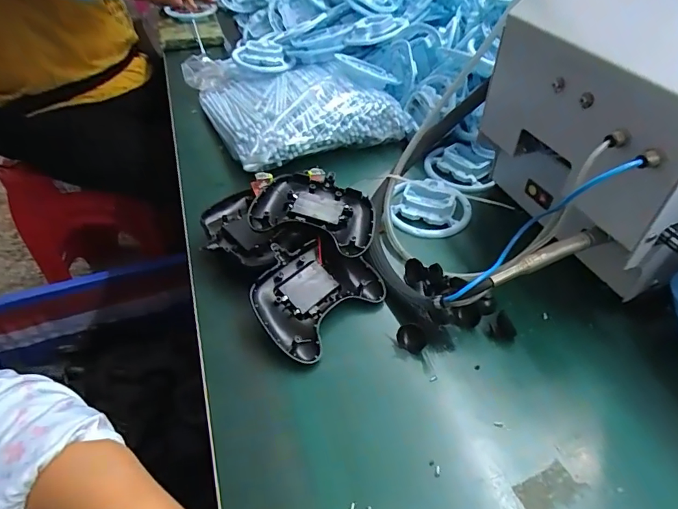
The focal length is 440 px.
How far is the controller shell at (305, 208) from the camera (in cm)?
46.5
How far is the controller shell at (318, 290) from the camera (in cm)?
42.4
